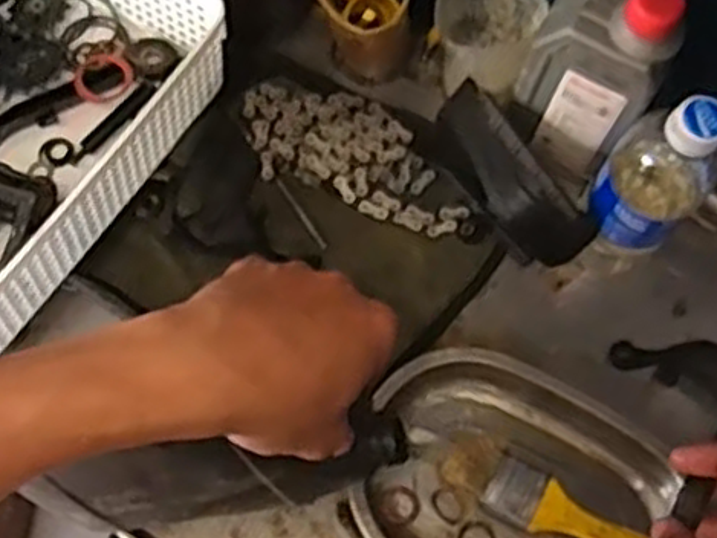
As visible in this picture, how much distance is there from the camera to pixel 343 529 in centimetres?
60.0

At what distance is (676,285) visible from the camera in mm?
678

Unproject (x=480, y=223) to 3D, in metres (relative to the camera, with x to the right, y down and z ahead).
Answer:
(0.084, -0.031, 0.672)

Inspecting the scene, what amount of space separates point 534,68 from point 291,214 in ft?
0.622

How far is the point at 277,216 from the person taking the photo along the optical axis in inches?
26.28

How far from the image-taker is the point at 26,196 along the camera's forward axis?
0.610 meters

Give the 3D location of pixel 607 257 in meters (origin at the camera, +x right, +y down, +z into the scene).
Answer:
(0.174, -0.008, 0.680)

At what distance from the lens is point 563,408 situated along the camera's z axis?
628 mm

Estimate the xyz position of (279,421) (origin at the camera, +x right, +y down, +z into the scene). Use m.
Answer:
(-0.032, 0.062, 0.391)

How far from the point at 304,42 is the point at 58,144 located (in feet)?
0.653

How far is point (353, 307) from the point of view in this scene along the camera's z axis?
422 millimetres

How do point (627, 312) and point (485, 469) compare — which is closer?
point (485, 469)

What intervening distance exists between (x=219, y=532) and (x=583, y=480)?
249 mm

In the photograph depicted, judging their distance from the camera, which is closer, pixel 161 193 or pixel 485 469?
pixel 485 469

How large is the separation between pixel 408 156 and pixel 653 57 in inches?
7.40

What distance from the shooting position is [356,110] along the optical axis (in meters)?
0.688

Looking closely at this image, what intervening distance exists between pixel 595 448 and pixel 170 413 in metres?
0.346

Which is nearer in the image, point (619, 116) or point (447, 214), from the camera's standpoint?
point (619, 116)

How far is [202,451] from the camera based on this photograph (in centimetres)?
47.0

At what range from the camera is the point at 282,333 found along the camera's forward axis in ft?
1.287

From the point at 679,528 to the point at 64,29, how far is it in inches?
20.43
